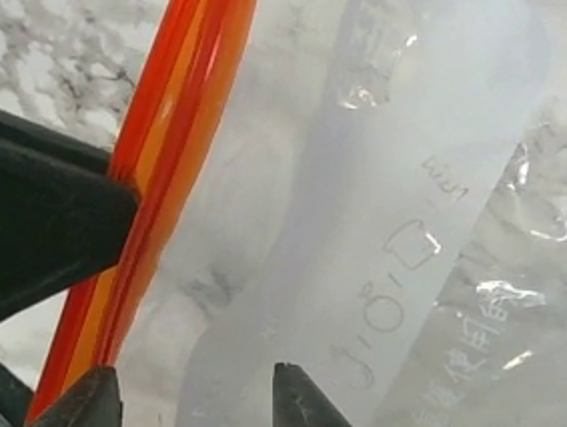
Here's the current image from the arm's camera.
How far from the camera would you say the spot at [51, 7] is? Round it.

41 cm

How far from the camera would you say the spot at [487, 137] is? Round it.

31 cm

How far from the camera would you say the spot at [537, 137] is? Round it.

30 cm

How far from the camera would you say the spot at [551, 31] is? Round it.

31 cm

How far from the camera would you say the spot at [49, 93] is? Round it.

40 cm

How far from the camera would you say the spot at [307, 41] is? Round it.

35 cm

